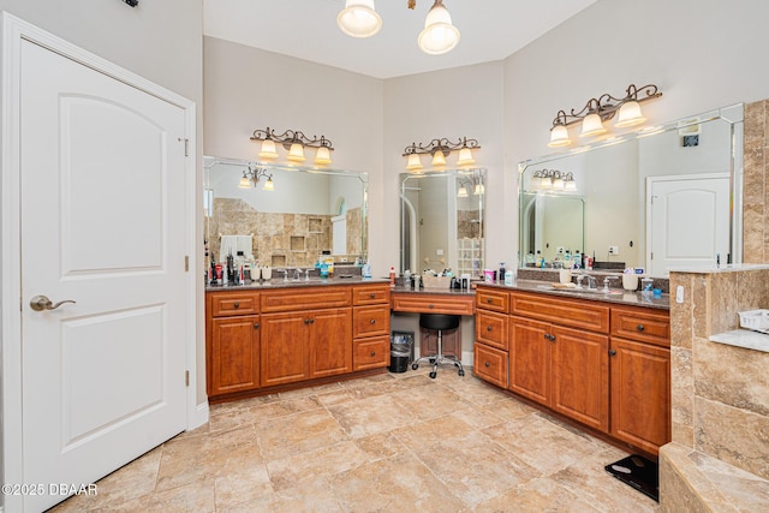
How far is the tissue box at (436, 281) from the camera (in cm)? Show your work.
Endpoints: (422, 281), (450, 282)
Physical span ≈ 28.9 cm
Span in the image = √((450 − 422)² + (282 − 281)²) = 28 px
Focal length ≈ 350 px
Distance from the camera = focal length × physical span / span in the image = 350 × 28.9 / 28 = 361.2 cm
